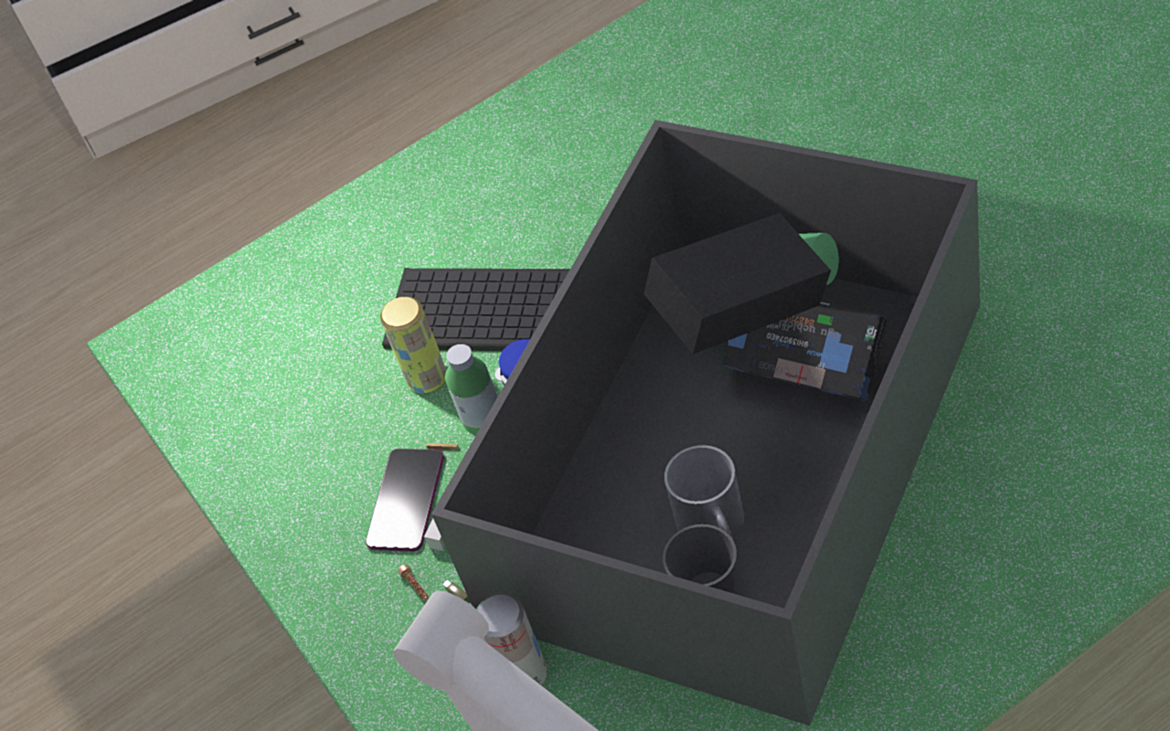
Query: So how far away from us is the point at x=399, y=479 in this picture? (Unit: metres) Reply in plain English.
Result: The camera's distance to the point at x=399, y=479 comes out to 2.21 m.
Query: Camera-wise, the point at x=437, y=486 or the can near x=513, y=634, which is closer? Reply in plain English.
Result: Checking the point at x=437, y=486 against the can near x=513, y=634, the one with less depth is the can near x=513, y=634.
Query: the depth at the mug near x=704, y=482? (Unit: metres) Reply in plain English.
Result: Along the camera's viewing axis, the mug near x=704, y=482 is 2.10 m out.
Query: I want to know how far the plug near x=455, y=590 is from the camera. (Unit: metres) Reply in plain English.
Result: The plug near x=455, y=590 appears at a camera distance of 2.10 m.
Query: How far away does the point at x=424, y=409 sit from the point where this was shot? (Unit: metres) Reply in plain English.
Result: The point at x=424, y=409 has a depth from the camera of 2.28 m.
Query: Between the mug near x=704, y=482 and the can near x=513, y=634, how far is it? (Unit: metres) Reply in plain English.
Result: Straight-line distance, the can near x=513, y=634 to the mug near x=704, y=482: 0.32 m.
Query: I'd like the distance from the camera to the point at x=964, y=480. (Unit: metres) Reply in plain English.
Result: The distance between the lens and the point at x=964, y=480 is 2.07 m.
